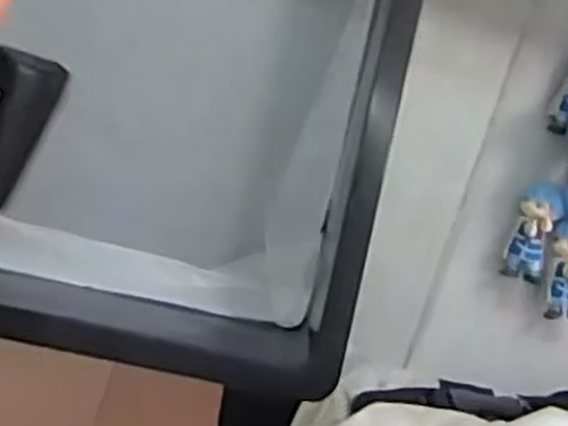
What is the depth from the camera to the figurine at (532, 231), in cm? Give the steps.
Edges: (549, 181), (519, 279)
Physical size across the line of sight ~ 6.3 cm
Apparent size = sqrt((549 - 519)**2 + (279 - 181)**2) = 102 px
Focal length ~ 820 px
Distance = focal length * physical size / apparent size = 820 * 6.3 / 102 = 50.6 cm
